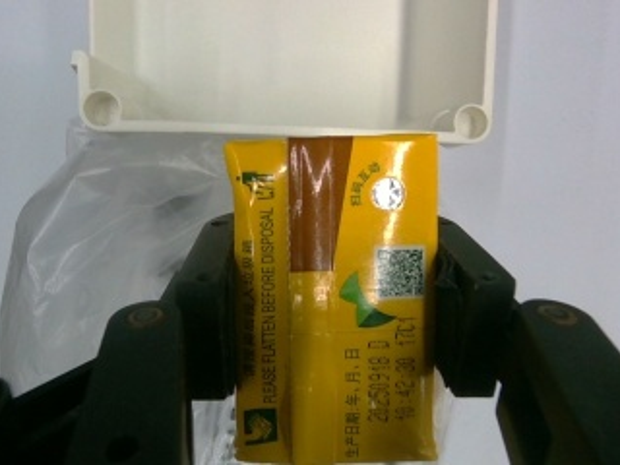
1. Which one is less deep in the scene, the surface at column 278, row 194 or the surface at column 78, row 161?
the surface at column 278, row 194
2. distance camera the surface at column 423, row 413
roughly 83 mm
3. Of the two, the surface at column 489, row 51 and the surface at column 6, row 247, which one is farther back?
the surface at column 6, row 247
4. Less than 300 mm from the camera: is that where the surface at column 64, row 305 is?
yes
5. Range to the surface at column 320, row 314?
roughly 80 mm
